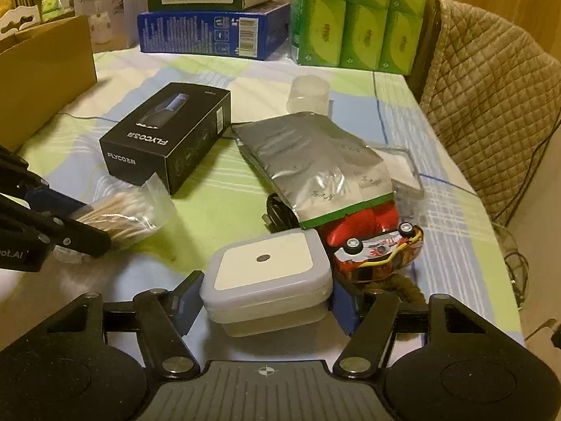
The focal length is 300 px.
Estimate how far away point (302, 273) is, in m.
0.115
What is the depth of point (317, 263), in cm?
11.9
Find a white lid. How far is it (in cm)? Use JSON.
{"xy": [266, 265], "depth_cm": 12.5}
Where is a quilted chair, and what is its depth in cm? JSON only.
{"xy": [489, 119], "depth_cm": 55.0}
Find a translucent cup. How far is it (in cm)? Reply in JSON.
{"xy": [307, 91], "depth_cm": 38.2}
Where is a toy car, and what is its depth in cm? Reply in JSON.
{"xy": [380, 253], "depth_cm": 17.7}
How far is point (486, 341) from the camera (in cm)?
5.5
